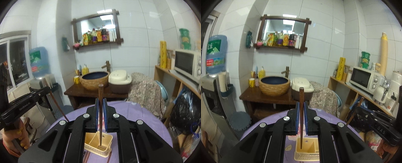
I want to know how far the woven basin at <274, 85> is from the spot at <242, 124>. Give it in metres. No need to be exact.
0.59 m
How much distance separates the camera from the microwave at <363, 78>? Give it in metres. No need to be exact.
0.71 m
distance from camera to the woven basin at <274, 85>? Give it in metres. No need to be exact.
0.72 m
